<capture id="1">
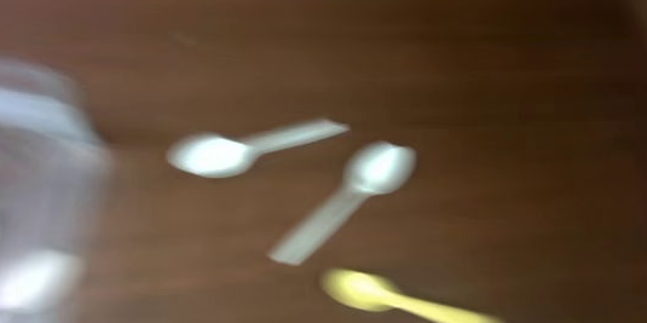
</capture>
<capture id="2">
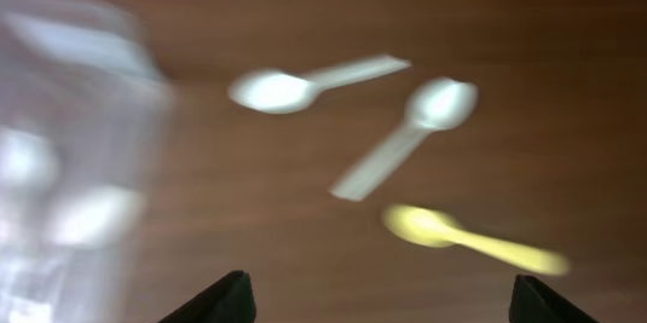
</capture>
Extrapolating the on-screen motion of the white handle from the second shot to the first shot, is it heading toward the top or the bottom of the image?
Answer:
the bottom
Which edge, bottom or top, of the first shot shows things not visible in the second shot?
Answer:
top
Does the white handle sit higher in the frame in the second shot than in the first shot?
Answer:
yes
